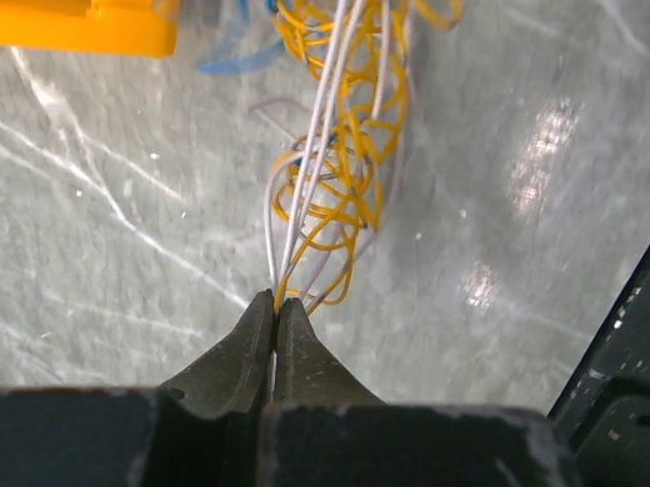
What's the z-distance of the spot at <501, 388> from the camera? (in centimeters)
Roughly 22.4 centimeters from the viewpoint.

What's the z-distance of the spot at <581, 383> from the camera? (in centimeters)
Roughly 21.2 centimeters from the viewpoint.

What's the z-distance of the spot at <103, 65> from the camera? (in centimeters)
Roughly 21.0 centimeters from the viewpoint.

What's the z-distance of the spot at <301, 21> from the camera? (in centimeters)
Roughly 18.1 centimeters from the viewpoint.

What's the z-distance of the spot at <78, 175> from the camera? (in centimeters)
Roughly 23.4 centimeters from the viewpoint.

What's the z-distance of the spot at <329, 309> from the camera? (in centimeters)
Roughly 22.9 centimeters from the viewpoint.

